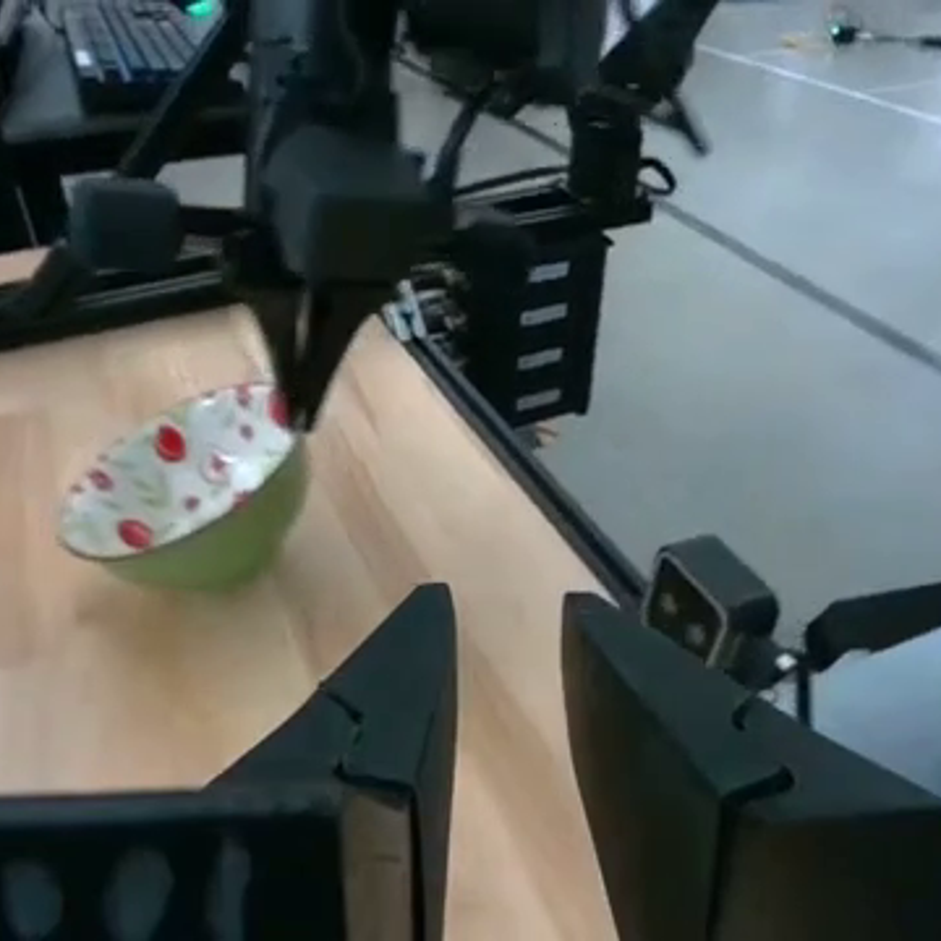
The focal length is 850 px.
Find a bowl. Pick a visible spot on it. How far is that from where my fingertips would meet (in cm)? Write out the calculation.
Where the fingertips would meet: pixel (517, 628), depth ≈ 11.0 cm
Bowl: pixel (207, 453), depth ≈ 42.7 cm
Ahead = object depth - fingertip depth = 42.7 - 11.0 = 31.7 cm
Right of the fingertips ≈ -12.7 cm
Down from the fingertips ≈ -3.2 cm
Total distance = √(ahead² + right² + down²) = √(31.7² + (-12.7)² + (-3.2)²) = 34.3 cm
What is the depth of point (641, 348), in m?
2.047
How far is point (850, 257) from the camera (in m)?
2.410
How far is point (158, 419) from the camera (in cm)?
42.5
